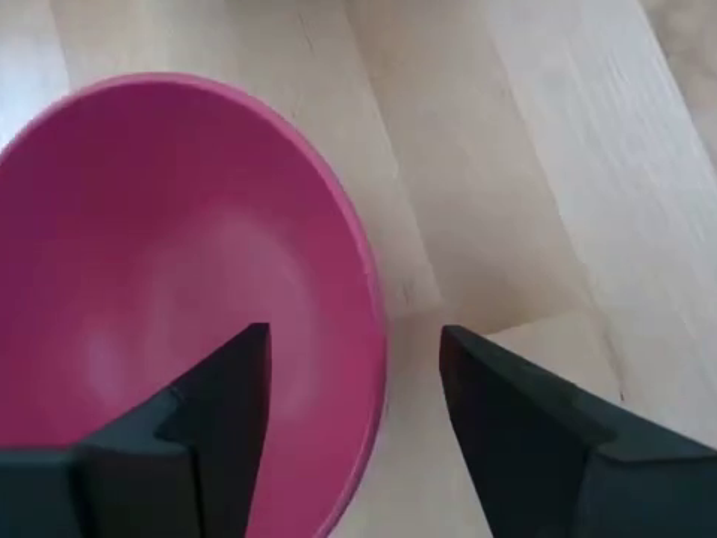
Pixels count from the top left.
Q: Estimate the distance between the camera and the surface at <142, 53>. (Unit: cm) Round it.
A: Maybe 22 centimeters.
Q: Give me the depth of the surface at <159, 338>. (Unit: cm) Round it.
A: The depth is 19 centimeters.
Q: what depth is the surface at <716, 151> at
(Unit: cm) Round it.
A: 16 centimeters, roughly.
